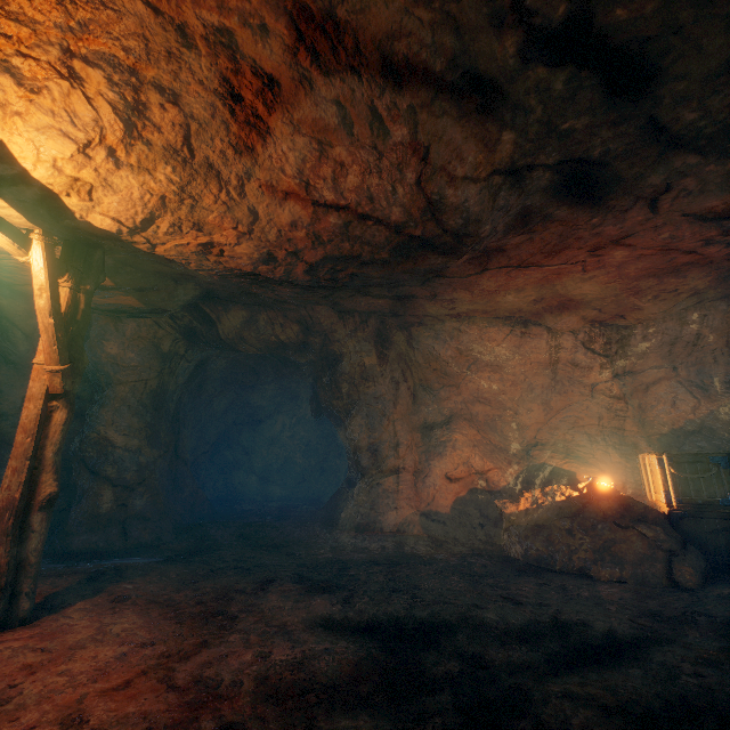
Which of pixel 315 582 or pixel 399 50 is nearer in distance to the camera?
pixel 399 50

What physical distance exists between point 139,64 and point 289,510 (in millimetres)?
12418

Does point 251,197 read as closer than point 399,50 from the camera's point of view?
No

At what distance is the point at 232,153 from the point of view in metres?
4.18

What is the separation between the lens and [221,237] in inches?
201

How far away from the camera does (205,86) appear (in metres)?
3.60

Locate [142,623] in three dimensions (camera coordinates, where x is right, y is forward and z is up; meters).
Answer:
(-2.44, 3.99, -2.83)

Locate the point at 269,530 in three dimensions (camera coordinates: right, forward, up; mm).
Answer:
(-2212, 8477, -3854)

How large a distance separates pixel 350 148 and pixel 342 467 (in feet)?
49.7

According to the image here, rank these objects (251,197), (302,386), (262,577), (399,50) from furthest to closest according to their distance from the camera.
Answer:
(302,386) → (262,577) → (251,197) → (399,50)

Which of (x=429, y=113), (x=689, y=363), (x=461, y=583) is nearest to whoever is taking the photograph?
(x=429, y=113)

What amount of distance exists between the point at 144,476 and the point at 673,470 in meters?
10.5

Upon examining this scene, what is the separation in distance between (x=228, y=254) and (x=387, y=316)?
4.37 meters

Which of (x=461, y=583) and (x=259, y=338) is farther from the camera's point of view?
(x=259, y=338)

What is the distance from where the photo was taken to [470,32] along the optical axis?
10.1ft

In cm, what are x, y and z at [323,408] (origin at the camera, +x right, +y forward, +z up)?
(-145, 1270, -153)

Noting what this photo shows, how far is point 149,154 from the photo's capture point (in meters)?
4.03

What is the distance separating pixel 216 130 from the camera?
3965 mm

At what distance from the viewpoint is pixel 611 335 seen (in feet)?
29.3

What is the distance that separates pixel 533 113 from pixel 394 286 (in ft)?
13.4

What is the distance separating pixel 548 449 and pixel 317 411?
766 centimetres

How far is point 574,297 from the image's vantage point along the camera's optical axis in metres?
7.93

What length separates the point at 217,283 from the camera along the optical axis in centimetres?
708
